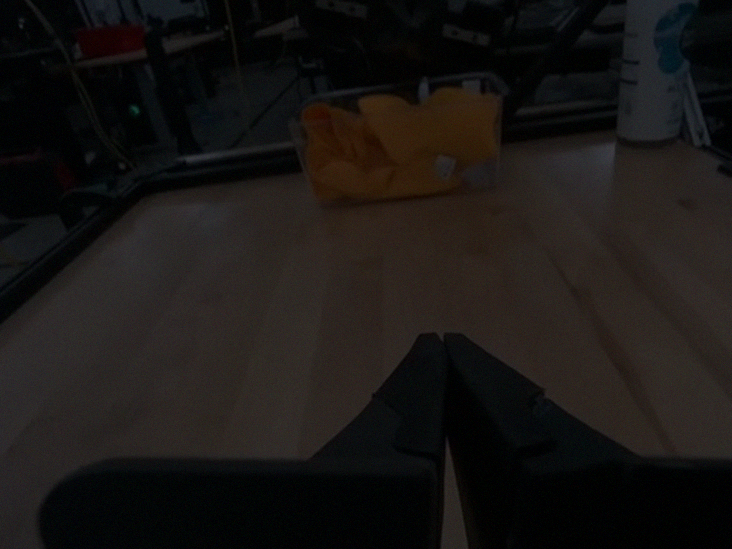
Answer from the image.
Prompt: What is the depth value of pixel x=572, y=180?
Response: 21.2 inches

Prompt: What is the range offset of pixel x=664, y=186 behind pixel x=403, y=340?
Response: 5.5 inches

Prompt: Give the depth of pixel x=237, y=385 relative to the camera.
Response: 13.3 inches

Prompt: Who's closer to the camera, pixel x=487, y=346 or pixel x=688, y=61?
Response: Pixel x=487, y=346

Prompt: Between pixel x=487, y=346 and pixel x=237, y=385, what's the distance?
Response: 6.7 inches

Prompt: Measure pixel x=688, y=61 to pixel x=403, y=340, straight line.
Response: 19.1 inches

